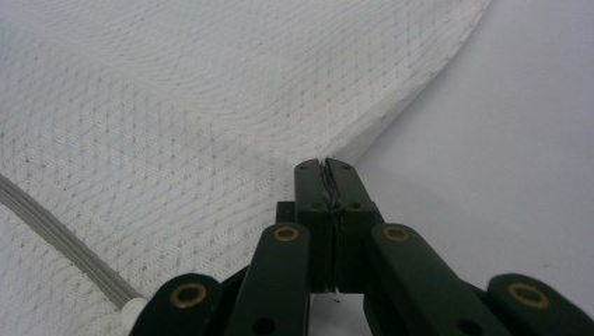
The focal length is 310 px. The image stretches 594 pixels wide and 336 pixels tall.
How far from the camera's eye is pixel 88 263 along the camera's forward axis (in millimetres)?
104

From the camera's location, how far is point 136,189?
0.401ft

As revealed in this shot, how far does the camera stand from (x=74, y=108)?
155 mm

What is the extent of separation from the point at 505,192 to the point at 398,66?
0.07 metres

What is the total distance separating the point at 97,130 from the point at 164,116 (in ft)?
0.12

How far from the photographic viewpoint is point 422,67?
0.465 ft

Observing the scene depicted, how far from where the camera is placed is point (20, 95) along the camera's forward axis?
163 millimetres

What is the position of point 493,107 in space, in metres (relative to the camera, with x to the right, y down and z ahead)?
(0.087, -0.027, 0.133)

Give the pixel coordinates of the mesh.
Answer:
(174, 126)

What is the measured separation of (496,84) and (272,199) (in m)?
0.12

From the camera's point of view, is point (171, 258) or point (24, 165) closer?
point (171, 258)

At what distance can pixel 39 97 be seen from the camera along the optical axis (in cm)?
16.2

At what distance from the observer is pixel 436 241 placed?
0.371 feet

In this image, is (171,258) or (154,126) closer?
(171,258)

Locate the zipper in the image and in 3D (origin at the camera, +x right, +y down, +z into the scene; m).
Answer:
(63, 231), at (-0.088, 0.024, 0.115)

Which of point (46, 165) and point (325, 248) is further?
point (46, 165)

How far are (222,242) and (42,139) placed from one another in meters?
0.12

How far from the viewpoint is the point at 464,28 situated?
149 millimetres

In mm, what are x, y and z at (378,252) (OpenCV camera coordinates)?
(18, 18, 67)
